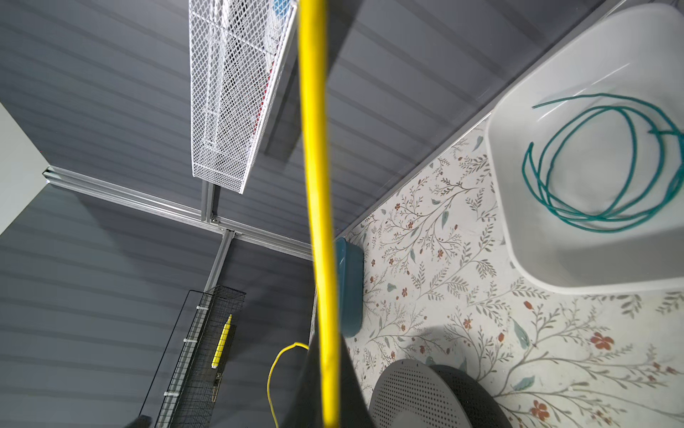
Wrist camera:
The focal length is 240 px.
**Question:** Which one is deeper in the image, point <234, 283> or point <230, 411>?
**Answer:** Point <234, 283>

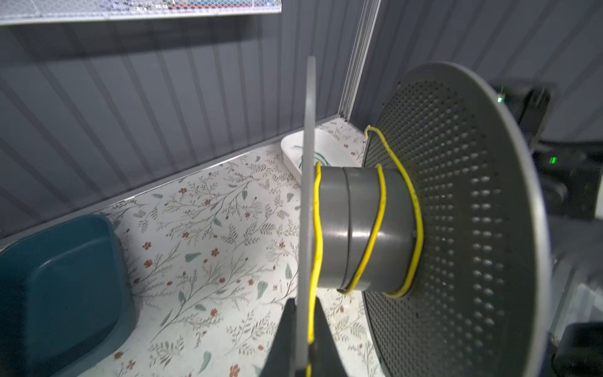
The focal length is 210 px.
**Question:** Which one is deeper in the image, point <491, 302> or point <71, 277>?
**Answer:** Point <71, 277>

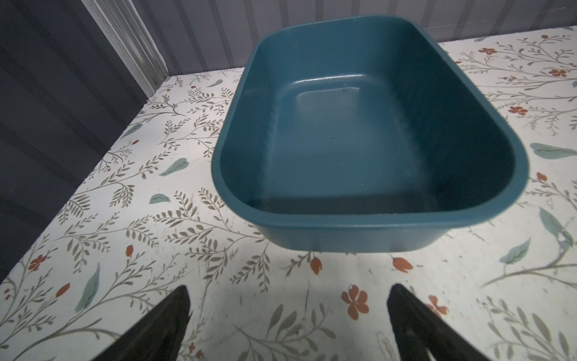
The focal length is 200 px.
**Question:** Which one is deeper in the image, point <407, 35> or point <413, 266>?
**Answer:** Point <407, 35>

